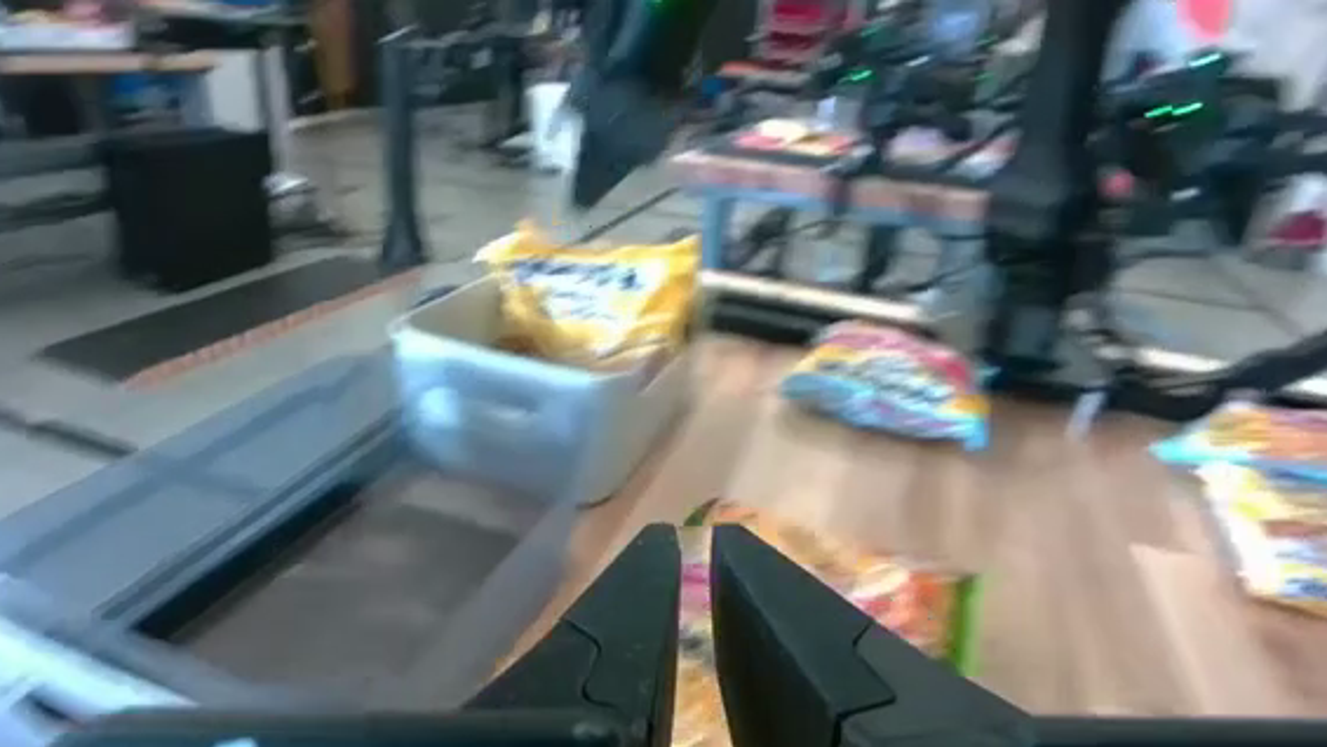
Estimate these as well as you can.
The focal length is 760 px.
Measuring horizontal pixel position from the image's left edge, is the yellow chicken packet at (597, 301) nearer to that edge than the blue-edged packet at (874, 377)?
Yes.
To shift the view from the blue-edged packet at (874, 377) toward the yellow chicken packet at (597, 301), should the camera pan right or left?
Left.
